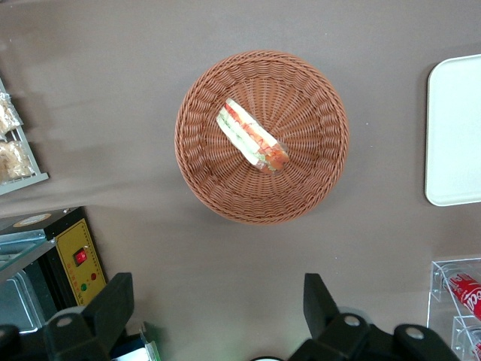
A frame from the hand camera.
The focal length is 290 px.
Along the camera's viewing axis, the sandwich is forty-four centimetres out.
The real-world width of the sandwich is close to five centimetres.
